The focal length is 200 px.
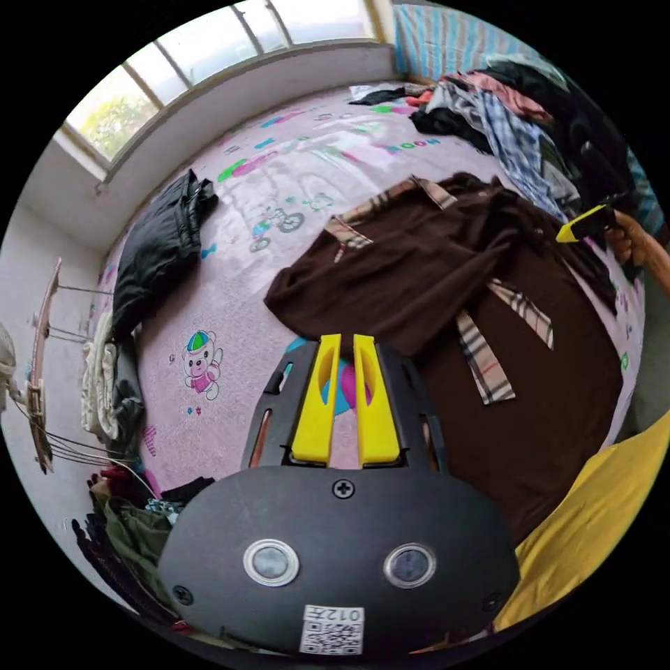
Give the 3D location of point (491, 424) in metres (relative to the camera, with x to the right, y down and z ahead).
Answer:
(0.221, 0.119, 0.213)

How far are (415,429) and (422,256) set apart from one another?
0.29 m

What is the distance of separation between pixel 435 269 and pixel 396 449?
295mm

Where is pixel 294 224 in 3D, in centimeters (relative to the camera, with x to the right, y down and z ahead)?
(-9.2, -24.9, 36.9)

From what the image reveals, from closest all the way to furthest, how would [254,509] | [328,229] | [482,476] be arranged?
[254,509], [482,476], [328,229]

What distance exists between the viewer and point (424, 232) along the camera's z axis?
291 mm

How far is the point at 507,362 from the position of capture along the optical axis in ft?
0.73

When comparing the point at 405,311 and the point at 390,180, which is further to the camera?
the point at 390,180

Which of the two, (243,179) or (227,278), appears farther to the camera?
(243,179)

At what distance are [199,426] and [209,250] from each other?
1.389 feet

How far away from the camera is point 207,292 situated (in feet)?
1.25

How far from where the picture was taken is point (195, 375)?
34.2 cm

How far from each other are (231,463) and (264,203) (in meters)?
0.59

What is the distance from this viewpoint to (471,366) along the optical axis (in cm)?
23.9

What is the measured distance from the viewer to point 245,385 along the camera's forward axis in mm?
311

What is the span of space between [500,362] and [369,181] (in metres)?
0.46

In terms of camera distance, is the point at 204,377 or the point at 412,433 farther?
the point at 204,377

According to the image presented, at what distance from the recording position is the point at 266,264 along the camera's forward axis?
0.36 m

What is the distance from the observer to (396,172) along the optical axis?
35.7 centimetres

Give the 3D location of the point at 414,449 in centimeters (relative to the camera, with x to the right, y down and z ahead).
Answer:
(2.8, 3.9, 6.1)

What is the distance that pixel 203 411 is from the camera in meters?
0.32

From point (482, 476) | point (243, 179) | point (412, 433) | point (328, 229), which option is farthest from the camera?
point (243, 179)

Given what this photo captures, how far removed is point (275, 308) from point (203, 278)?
0.25m
